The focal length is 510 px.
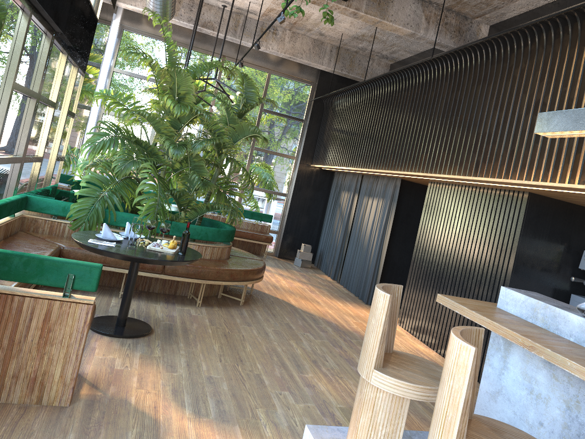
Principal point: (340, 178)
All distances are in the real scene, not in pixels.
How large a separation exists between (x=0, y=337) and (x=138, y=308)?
2330 mm

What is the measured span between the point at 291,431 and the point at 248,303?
3.15m

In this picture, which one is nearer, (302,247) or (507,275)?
(507,275)

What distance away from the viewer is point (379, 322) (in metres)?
2.74

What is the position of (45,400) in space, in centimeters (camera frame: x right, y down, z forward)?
(-172, 130, 297)

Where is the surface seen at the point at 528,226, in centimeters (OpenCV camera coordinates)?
(191, 49, 517)

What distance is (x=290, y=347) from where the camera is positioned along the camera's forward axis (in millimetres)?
4996

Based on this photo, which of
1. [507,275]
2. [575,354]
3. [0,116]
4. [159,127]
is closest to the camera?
[575,354]

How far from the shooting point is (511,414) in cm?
323

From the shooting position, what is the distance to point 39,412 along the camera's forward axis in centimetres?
288

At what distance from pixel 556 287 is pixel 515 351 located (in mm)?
2307

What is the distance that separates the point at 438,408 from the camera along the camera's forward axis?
6.87ft

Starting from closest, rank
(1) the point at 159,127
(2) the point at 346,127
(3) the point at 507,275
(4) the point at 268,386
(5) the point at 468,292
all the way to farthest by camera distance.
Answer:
1. (4) the point at 268,386
2. (3) the point at 507,275
3. (5) the point at 468,292
4. (1) the point at 159,127
5. (2) the point at 346,127

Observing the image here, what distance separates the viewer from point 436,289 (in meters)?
6.33

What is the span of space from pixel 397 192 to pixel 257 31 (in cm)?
427

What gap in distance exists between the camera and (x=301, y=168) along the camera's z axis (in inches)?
420

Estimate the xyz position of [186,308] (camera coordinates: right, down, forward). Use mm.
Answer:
(-1683, 1413, 5537)

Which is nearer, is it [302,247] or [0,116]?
[0,116]

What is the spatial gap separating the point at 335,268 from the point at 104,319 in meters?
5.26

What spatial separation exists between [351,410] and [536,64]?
3405mm

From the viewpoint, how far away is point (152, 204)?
18.2 feet

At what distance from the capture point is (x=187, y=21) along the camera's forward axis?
30.0 feet

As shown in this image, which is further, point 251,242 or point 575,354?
point 251,242
